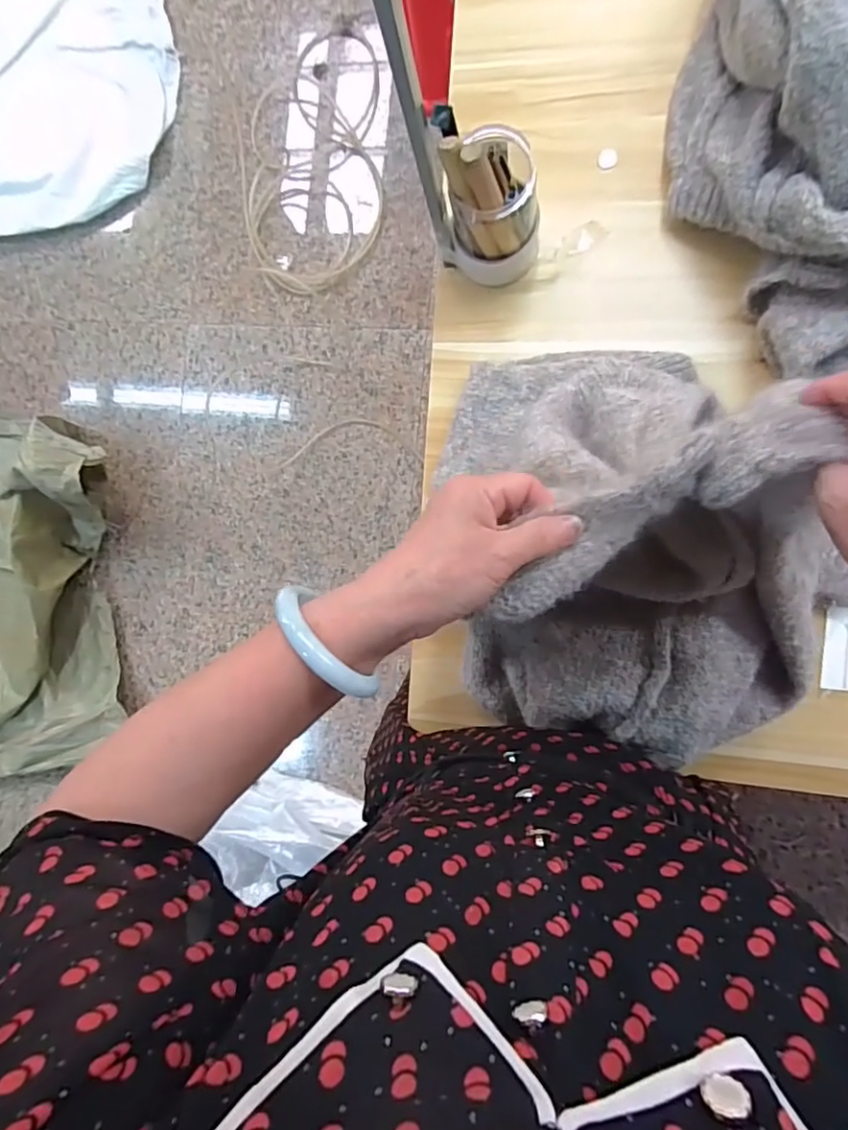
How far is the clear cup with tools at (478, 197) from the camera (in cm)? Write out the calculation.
Endpoints: (451, 109), (480, 285)
Physical size ≈ 15.4 cm
Size in the image = sqrt((480 - 451)^2 + (285 - 109)^2) = 178 px
Focal length ≈ 580 px
Distance from the camera = focal length * physical size / size in the image = 580 * 15.4 / 178 = 50.2 cm
